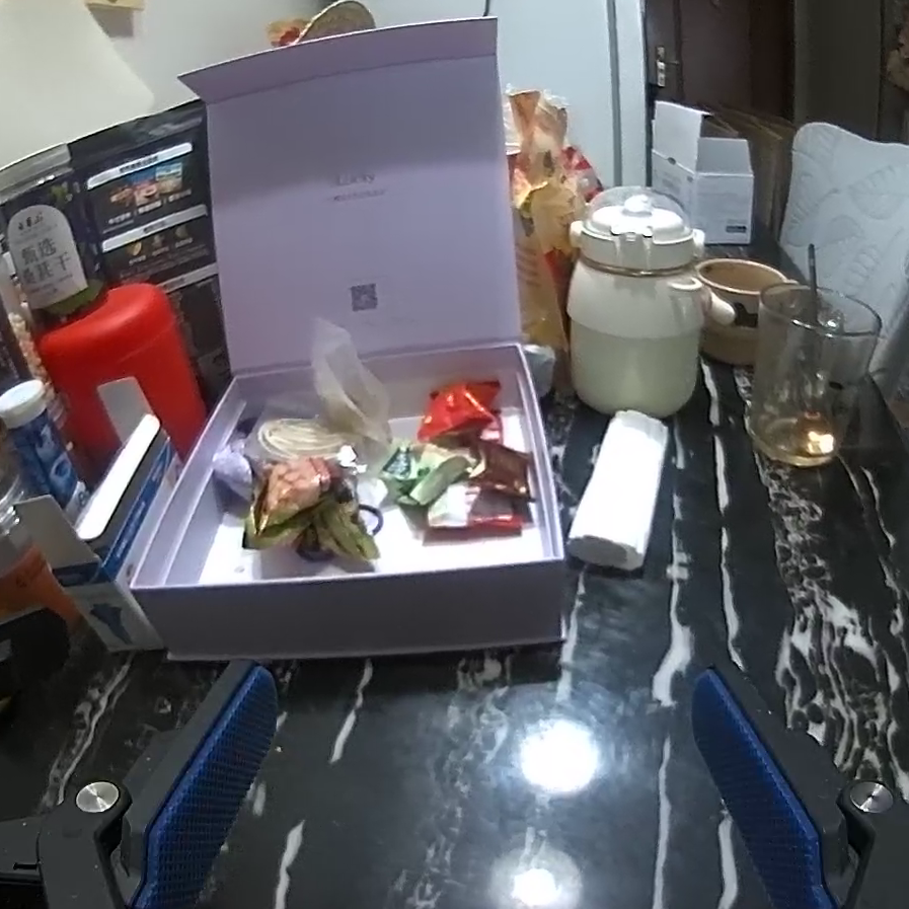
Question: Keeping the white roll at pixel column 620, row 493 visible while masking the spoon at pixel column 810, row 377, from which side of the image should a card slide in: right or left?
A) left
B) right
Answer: B

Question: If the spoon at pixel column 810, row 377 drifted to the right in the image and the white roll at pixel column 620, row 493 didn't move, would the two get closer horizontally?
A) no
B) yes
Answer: A

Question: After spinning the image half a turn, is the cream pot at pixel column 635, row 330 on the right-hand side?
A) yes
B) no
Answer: B

